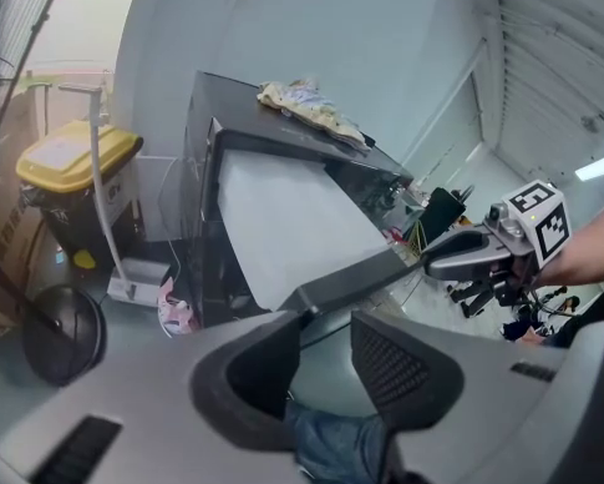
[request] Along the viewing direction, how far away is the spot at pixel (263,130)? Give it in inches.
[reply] Approximately 8.8 in
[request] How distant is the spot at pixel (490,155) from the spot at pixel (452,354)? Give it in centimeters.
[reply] Approximately 659.5 cm
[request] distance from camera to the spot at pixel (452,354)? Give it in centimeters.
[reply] Approximately 4.4 cm
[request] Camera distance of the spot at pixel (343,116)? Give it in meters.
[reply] Approximately 0.470 m
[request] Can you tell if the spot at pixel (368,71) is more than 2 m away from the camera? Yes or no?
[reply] No
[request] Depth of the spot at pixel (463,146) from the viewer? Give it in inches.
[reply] Approximately 113.6 in
